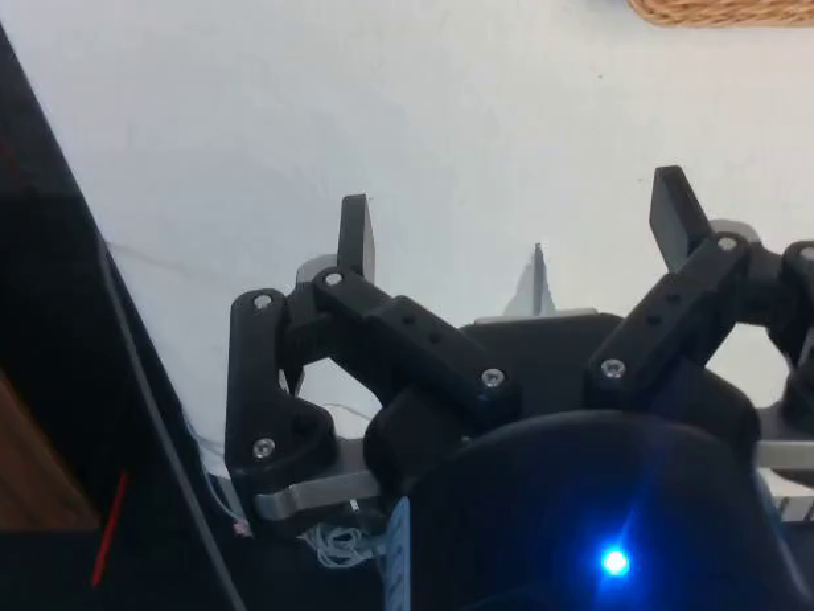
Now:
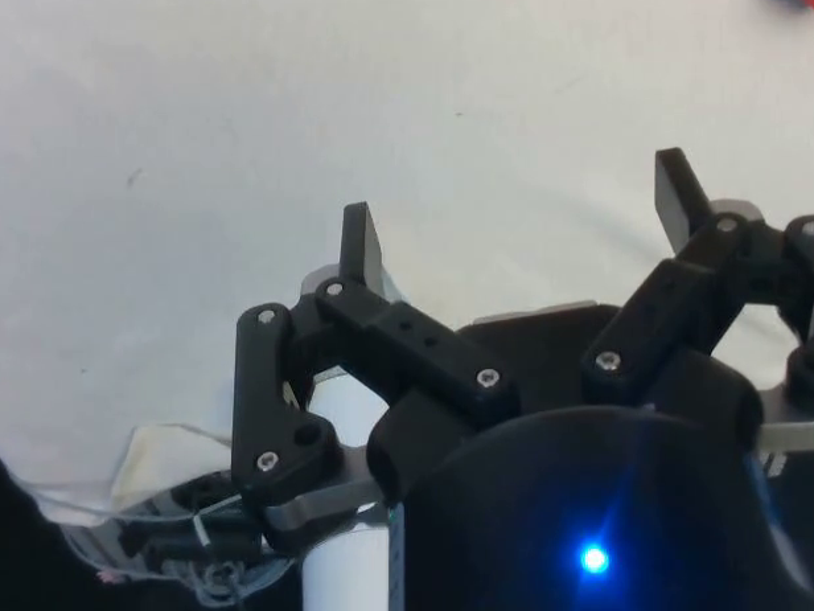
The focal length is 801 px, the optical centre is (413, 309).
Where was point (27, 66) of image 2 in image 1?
[310, 110]
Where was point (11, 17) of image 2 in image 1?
[309, 73]
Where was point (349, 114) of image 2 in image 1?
[551, 168]
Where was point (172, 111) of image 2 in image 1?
[411, 154]
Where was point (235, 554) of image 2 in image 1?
[361, 523]
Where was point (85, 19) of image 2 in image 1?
[365, 79]
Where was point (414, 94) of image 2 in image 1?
[609, 158]
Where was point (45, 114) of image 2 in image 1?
[313, 147]
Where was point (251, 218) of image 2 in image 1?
[449, 243]
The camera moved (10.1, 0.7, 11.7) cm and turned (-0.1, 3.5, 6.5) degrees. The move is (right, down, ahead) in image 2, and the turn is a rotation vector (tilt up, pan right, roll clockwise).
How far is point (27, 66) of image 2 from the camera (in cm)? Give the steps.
Match in image 1: (310, 110)
Lens distortion: small
Corrected for the turn = (310, 110) rotated by (0.1, -3.5, -6.5) degrees = (238, 122)
Disparity in x = 238 - 27 = 211 px
Pixels from centre = 238 - 413 = -175 px
Depth = (focal length * move right - pixels from centre * move ahead) / disparity = (801 * 10.1 - (-175) * 11.7) / 211 = (8090.1 - (-2047.5)) / 211 = 10137.6 / 211 = 48.0 cm
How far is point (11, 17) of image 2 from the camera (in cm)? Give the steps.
Match in image 1: (309, 73)
Lens distortion: small
Corrected for the turn = (309, 73) rotated by (0.1, -3.5, -6.5) degrees = (232, 85)
Disparity in x = 232 - 11 = 221 px
Pixels from centre = 232 - 413 = -181 px
Depth = (focal length * move right - pixels from centre * move ahead) / disparity = (801 * 10.1 - (-181) * 11.7) / 221 = (8090.1 - (-2117.7)) / 221 = 10207.8 / 221 = 46.2 cm
